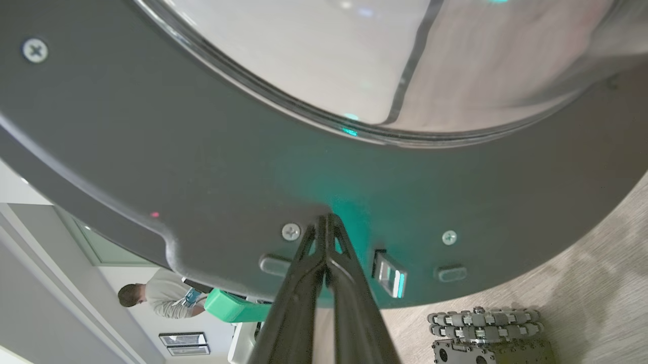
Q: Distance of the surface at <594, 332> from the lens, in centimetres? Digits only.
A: 28.0
